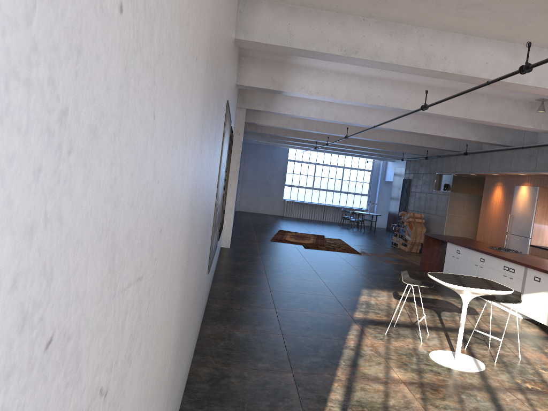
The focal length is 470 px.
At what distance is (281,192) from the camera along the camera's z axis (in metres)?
24.9

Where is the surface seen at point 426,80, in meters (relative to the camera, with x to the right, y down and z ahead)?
(2.41, -2.47, 8.63)

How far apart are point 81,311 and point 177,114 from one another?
1031mm

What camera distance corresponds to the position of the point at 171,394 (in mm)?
2793

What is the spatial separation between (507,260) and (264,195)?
57.2 feet

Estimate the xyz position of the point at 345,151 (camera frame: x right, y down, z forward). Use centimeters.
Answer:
(235, -294, 2155)

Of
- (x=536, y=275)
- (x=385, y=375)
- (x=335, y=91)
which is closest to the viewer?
(x=385, y=375)

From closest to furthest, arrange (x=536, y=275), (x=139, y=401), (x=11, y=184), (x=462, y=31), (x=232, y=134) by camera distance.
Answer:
(x=11, y=184) < (x=139, y=401) < (x=462, y=31) < (x=536, y=275) < (x=232, y=134)

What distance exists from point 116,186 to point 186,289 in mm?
2110

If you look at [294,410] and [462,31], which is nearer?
[294,410]

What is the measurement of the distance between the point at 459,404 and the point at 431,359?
1.11 metres

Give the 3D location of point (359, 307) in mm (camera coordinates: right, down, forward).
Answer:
(1023, 1444, 7429)

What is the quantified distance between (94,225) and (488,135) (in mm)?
12822

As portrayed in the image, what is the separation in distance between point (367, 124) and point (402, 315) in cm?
599

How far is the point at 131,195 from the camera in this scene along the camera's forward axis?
1.12 m

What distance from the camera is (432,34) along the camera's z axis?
6033 mm

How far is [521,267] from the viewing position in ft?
26.7

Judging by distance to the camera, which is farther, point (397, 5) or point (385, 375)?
point (397, 5)

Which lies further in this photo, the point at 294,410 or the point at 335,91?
the point at 335,91

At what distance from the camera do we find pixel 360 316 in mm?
6964

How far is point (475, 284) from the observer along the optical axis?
525 cm

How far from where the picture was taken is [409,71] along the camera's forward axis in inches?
247

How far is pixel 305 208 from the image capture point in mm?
24944
